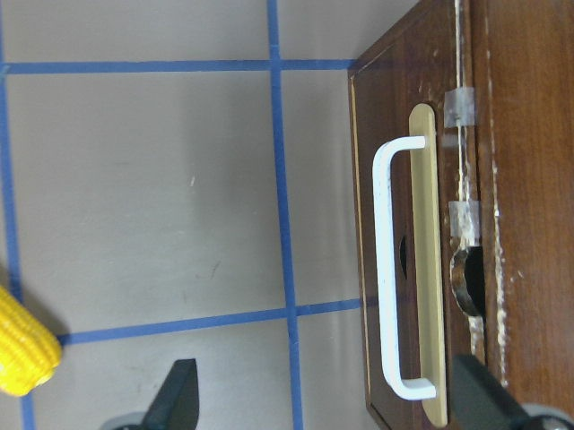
When the spot at pixel (384, 240) and the spot at pixel (361, 307) are compared by camera distance, the farther is the spot at pixel (361, 307).
When the spot at pixel (273, 321) and the spot at pixel (515, 202) are compared by camera distance, the farther is the spot at pixel (273, 321).
As the crow flies, the spot at pixel (384, 240) to the spot at pixel (25, 30) is 35.0 cm.
The range from the camera to the spot at pixel (236, 43) is 38.9 cm.
